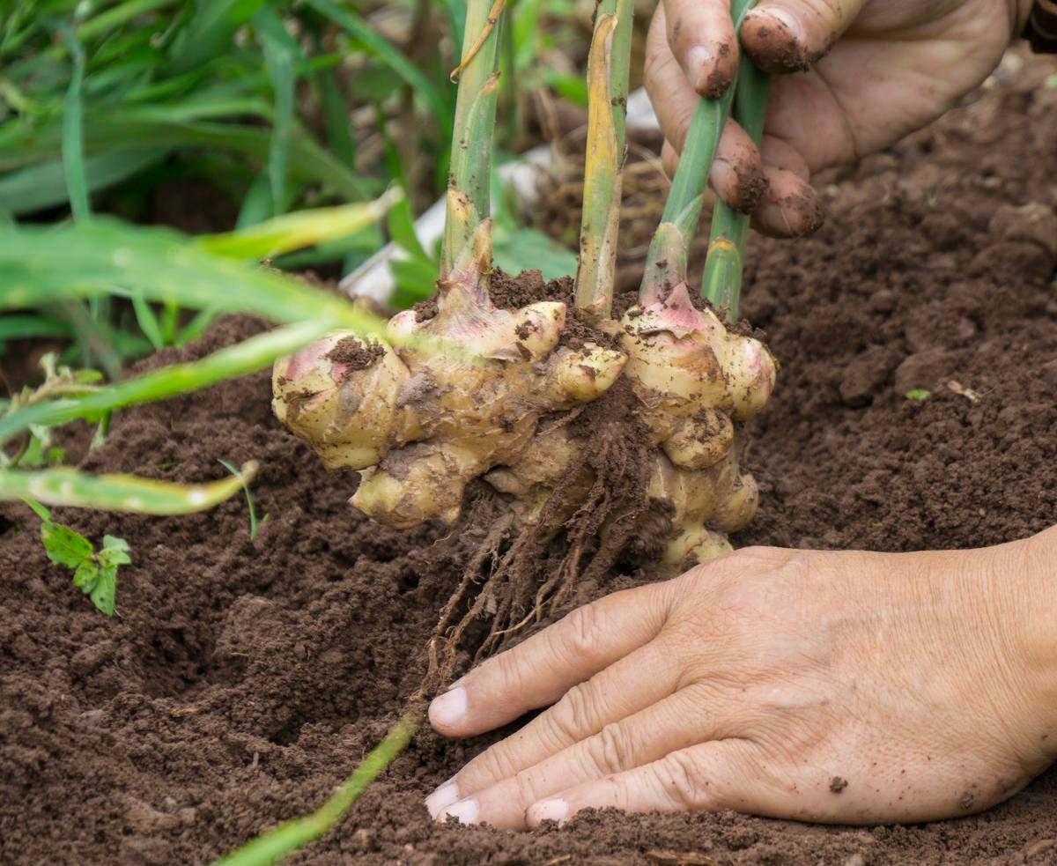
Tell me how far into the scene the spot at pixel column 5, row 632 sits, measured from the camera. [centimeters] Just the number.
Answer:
60.3
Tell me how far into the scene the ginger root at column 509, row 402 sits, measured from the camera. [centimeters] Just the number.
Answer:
58.9
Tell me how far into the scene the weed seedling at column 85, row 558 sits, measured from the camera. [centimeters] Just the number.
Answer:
62.9
